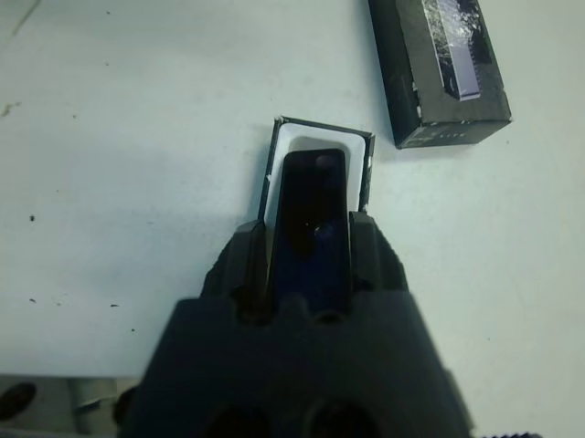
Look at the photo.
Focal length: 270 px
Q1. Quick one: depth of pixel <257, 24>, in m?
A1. 0.161 m

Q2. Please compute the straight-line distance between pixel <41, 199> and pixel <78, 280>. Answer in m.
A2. 0.045 m

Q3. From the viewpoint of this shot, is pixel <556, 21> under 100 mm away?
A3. no

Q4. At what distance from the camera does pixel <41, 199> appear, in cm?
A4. 13.2 cm

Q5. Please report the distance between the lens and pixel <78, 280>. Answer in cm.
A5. 12.9 cm

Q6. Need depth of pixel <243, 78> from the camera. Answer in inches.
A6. 6.1 in

